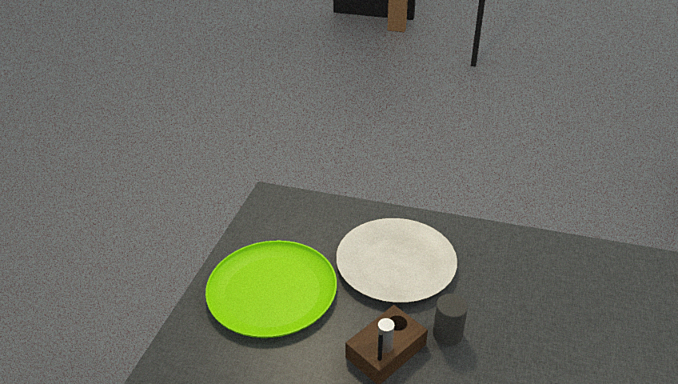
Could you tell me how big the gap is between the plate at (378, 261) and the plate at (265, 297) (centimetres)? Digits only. 0.8
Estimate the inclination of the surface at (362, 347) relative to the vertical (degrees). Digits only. 90
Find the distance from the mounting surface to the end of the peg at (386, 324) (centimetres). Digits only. 5.1
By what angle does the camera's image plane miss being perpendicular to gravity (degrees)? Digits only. 52
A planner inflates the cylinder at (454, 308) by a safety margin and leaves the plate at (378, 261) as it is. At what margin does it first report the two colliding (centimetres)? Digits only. 4.5
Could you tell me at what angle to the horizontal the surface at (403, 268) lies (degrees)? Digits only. 0
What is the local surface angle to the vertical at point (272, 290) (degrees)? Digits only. 90
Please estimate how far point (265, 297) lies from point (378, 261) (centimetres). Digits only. 22.1
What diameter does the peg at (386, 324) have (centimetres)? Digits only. 2.4
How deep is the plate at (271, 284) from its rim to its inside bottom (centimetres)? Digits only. 1.5
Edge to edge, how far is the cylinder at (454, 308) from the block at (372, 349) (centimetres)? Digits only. 1.9
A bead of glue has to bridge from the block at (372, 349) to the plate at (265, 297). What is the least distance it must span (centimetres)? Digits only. 7.8
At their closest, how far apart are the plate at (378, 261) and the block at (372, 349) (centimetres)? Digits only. 2.3
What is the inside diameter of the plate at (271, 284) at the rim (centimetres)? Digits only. 22.4
